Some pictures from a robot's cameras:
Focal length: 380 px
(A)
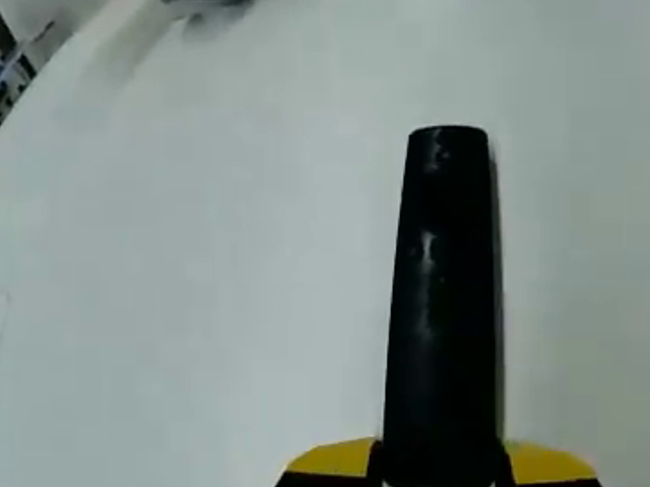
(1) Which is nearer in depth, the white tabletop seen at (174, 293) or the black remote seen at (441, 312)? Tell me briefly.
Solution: The black remote, it seems.
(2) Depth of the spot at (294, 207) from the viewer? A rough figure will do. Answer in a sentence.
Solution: The camera is 182 mm from the spot at (294, 207).
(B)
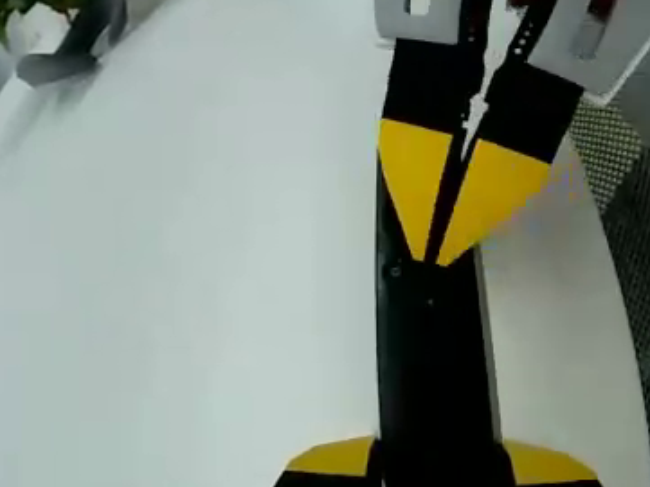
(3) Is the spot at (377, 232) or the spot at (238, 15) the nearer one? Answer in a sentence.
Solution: Pretty sure it's the spot at (377, 232).
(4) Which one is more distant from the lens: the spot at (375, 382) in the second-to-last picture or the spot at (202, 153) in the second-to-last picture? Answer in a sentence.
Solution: The spot at (202, 153) in the second-to-last picture is farther.
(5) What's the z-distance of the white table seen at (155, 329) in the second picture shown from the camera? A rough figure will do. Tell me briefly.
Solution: Around 172 mm.
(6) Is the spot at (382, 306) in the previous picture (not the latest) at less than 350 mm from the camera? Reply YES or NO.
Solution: YES
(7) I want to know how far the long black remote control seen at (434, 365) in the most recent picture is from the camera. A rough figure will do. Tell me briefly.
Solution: 120 mm, roughly.
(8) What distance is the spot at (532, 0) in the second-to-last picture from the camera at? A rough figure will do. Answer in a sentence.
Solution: That's 226 mm.
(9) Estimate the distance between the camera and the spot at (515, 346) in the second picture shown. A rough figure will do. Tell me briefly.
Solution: Looks like 122 mm.
